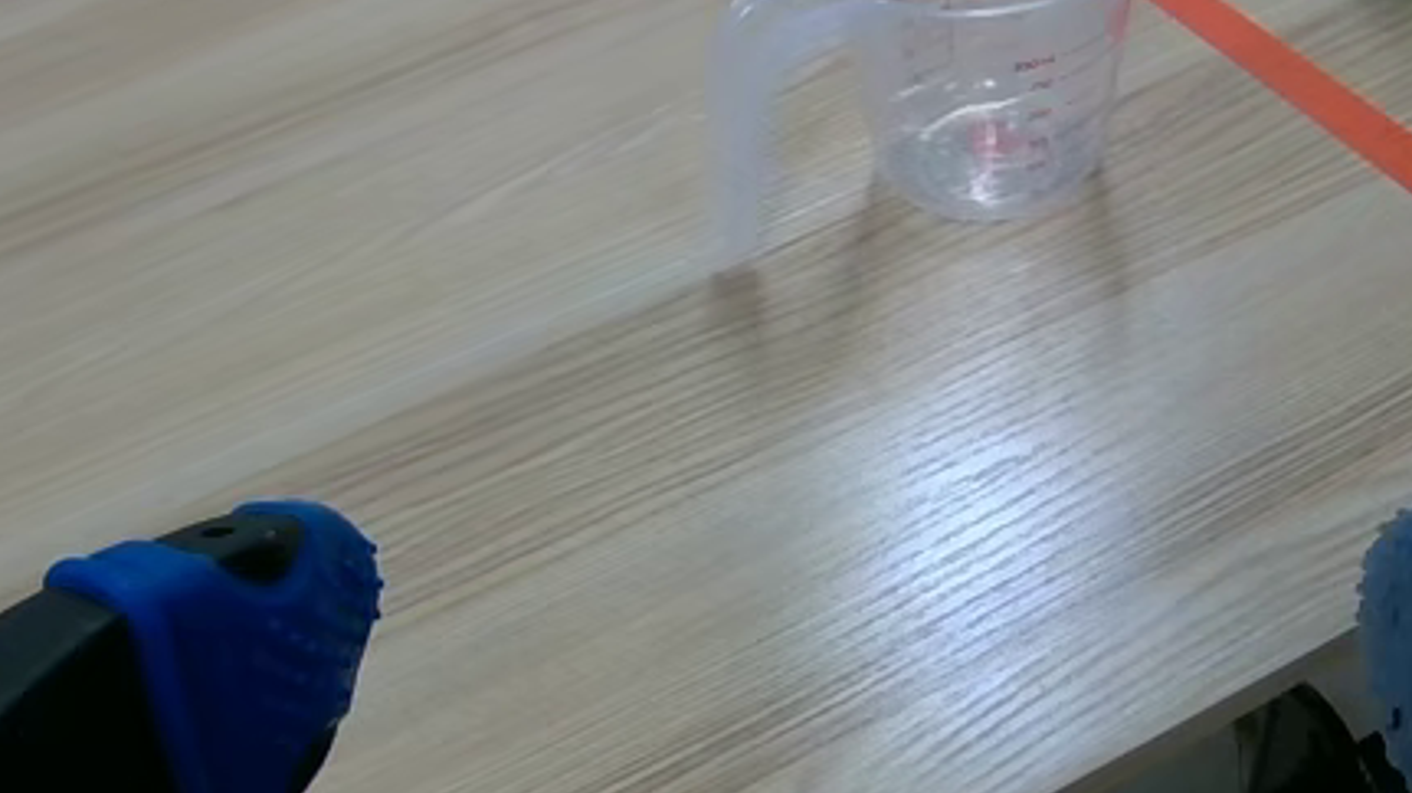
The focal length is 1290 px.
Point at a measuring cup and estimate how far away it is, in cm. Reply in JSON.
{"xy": [977, 14], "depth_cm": 33.6}
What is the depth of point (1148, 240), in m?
0.396
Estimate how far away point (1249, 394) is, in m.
0.355
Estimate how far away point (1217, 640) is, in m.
0.313
